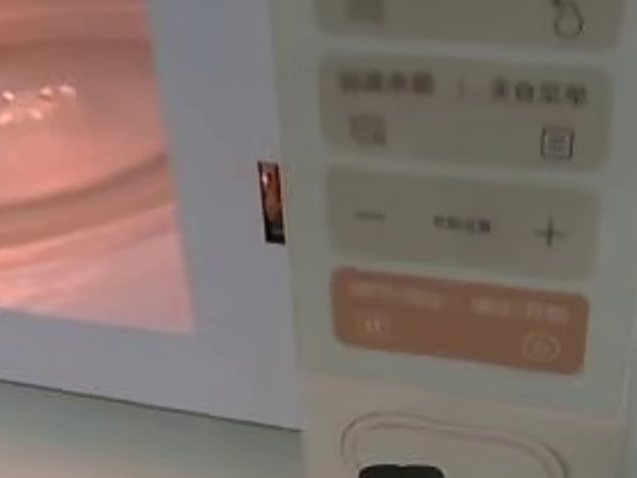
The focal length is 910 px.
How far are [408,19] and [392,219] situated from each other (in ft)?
0.151

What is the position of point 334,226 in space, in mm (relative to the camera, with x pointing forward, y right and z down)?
(204, 4, -3)

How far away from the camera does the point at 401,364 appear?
0.220 metres

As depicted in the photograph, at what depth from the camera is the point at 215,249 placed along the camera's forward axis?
23.0 cm

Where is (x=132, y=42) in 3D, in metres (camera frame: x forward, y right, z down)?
(0.454, -0.093, -0.099)

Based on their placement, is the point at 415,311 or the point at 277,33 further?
the point at 415,311

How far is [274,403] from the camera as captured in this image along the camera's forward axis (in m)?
0.271

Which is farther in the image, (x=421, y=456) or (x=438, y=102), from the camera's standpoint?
(x=421, y=456)

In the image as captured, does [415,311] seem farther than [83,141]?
No

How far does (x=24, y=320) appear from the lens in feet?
0.940

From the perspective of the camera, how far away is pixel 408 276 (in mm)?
205

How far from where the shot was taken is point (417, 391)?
0.732 ft

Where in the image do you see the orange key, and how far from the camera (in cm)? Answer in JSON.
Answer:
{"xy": [461, 318], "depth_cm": 20.7}

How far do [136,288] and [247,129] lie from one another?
0.104 meters

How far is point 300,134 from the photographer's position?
7.62 inches

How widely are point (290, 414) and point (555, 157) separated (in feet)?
0.421

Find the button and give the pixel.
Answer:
(454, 469)

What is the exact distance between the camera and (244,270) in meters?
0.232

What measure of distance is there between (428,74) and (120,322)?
0.454ft
